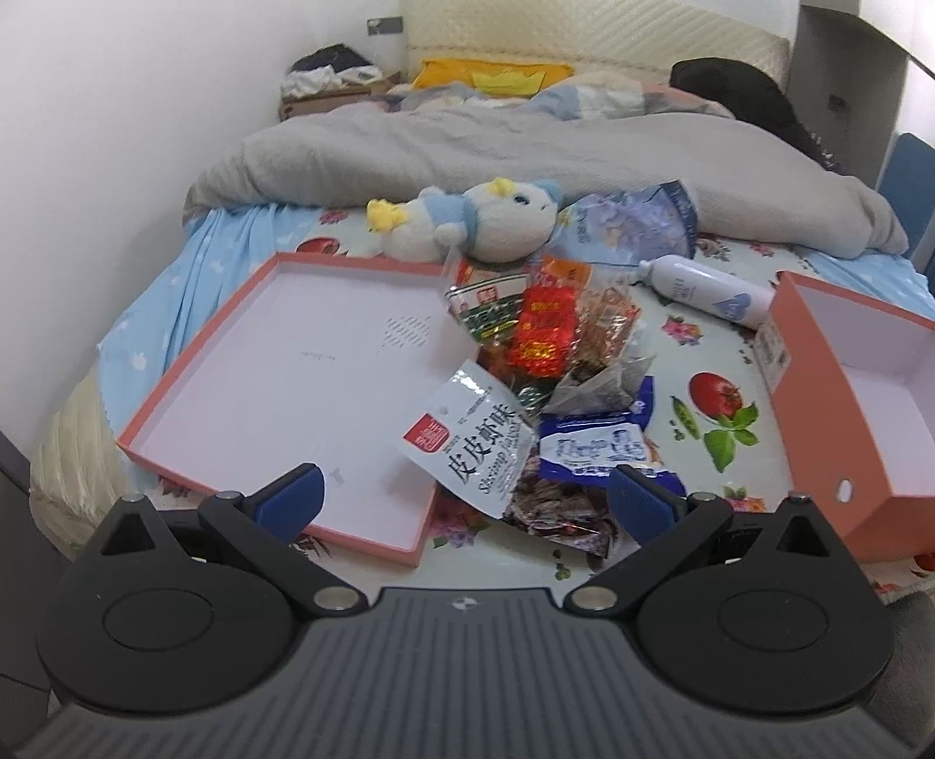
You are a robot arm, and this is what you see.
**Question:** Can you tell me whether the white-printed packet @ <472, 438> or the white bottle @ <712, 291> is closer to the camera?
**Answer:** white-printed packet

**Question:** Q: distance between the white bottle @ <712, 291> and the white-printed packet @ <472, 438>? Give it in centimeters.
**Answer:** 37.2

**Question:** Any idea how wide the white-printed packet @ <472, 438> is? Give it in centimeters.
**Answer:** 9.3

